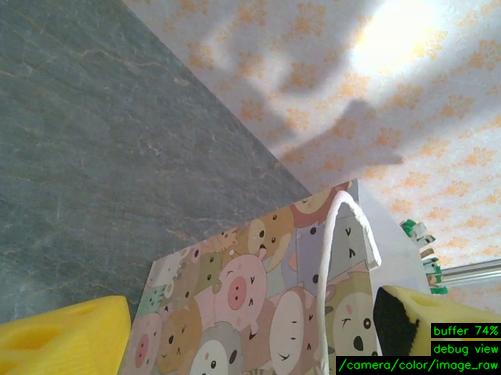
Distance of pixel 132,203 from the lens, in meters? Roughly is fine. 0.38
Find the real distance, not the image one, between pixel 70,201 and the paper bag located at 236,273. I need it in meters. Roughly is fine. 0.20
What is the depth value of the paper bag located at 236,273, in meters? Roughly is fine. 0.26
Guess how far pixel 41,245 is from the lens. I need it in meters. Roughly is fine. 0.29
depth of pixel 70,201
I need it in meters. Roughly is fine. 0.33
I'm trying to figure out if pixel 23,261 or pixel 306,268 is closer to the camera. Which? pixel 306,268
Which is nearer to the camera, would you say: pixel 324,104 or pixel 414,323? pixel 414,323
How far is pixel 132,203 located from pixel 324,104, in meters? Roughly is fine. 0.40
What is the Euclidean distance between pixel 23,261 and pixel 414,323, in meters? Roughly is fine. 0.32
